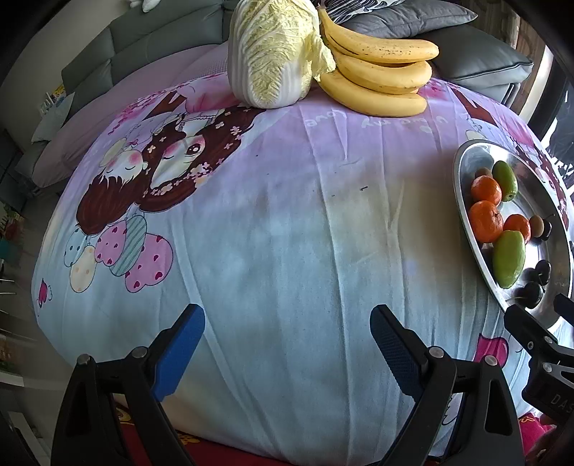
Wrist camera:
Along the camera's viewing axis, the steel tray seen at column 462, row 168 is 6.3 in out.
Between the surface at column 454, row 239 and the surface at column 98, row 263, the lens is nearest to the surface at column 454, row 239.
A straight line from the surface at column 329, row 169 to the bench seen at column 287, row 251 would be 3.6 in long.
